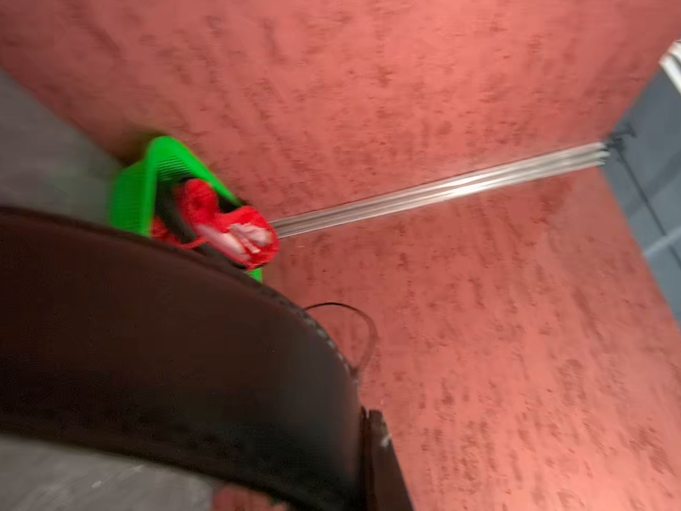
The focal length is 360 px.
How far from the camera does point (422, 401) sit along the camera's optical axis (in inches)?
28.49

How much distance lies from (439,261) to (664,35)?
0.521 m

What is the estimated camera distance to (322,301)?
836 mm

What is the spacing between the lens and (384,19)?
435mm

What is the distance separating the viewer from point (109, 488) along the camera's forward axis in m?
0.503

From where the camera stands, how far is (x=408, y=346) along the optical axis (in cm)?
76.3

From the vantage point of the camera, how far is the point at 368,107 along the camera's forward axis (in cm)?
57.8

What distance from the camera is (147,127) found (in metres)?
0.575

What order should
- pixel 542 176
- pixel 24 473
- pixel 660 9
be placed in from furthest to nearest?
pixel 542 176 > pixel 660 9 > pixel 24 473

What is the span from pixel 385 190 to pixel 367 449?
2.567ft

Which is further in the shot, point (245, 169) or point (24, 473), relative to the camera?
point (245, 169)

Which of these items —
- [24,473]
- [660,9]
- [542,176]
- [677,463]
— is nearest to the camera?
[24,473]

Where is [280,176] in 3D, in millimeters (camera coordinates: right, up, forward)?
(-124, 156, 740)

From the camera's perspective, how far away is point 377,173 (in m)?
0.767

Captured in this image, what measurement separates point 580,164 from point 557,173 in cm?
5.1

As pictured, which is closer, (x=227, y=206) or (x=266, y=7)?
(x=266, y=7)

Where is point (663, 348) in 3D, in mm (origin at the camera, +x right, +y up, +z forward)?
(593, -158, 638)

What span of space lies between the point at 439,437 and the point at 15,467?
618 mm

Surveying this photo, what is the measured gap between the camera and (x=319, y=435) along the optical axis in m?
0.070

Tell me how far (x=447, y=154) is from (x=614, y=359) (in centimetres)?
48.1

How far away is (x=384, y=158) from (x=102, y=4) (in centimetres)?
48.7

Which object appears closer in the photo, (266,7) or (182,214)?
(266,7)

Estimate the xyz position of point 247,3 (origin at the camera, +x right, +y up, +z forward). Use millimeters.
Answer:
(-110, 279, 406)
